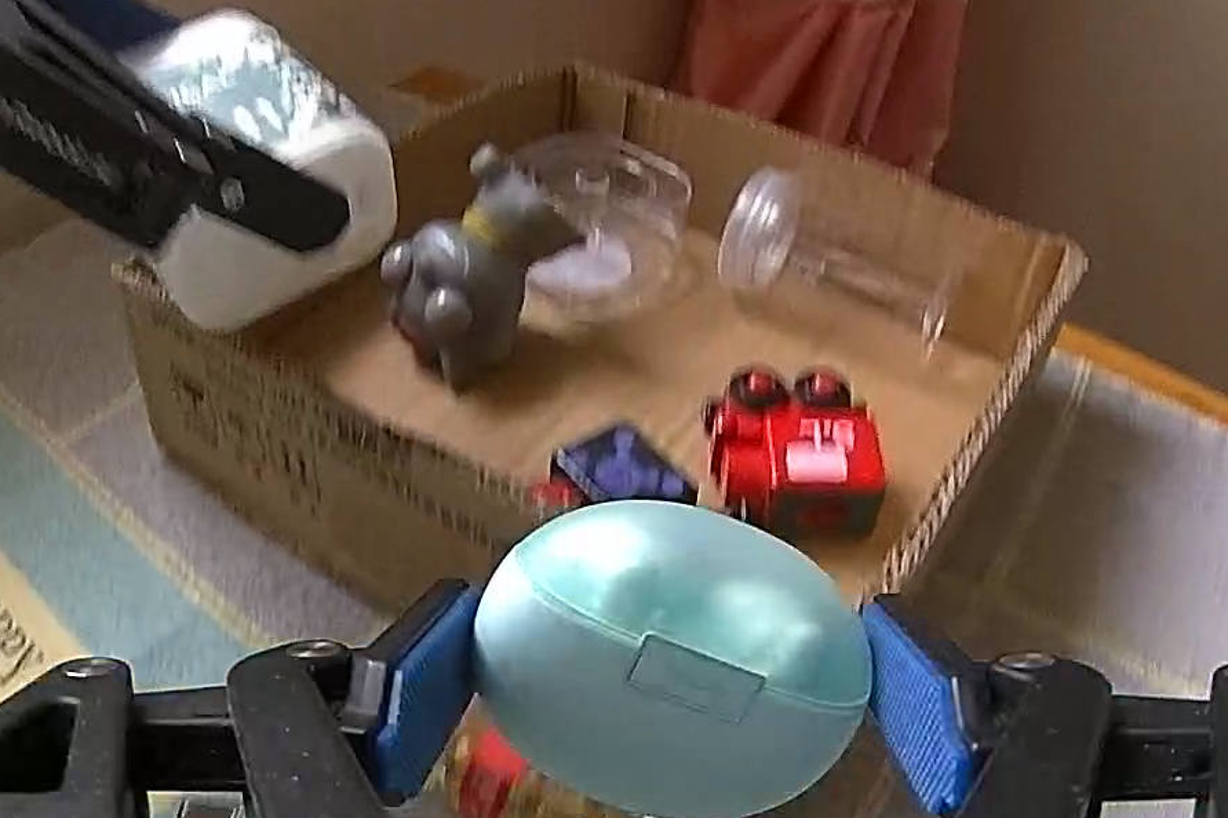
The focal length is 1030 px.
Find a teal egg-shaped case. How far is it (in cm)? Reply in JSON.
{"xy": [676, 660], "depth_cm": 11.6}
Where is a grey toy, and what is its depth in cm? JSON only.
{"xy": [469, 281], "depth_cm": 34.0}
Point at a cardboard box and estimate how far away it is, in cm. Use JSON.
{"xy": [269, 419], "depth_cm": 27.8}
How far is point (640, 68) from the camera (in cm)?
93.5
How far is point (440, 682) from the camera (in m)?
0.11
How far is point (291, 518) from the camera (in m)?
0.30
